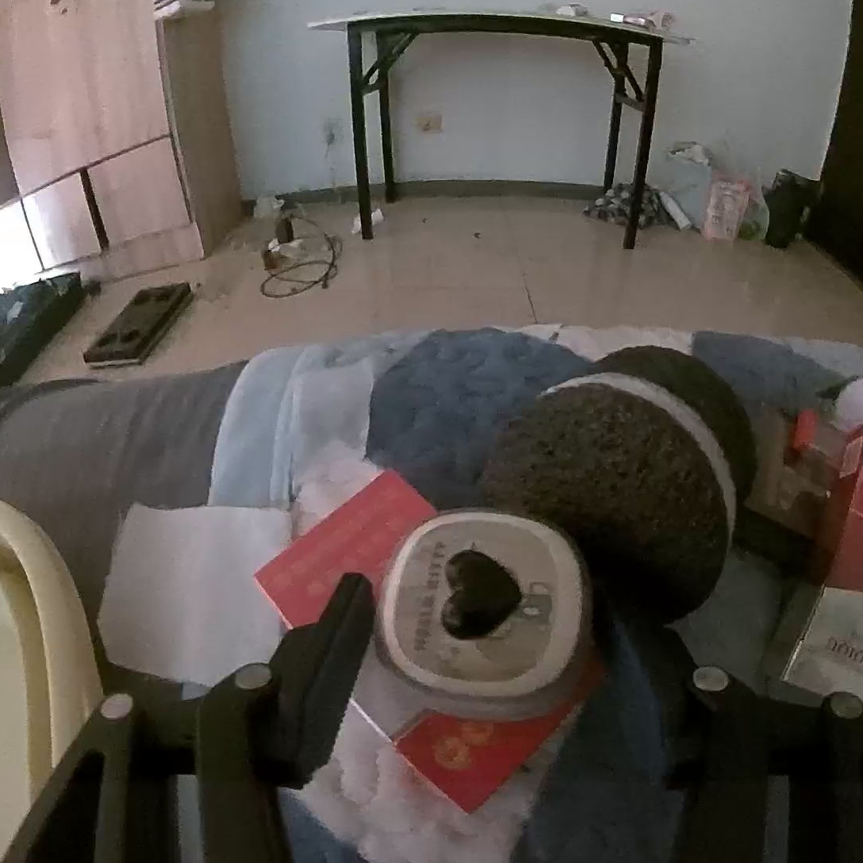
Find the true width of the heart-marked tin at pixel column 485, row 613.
4.3 centimeters
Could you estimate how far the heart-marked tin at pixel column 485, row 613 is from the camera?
9.2 centimeters
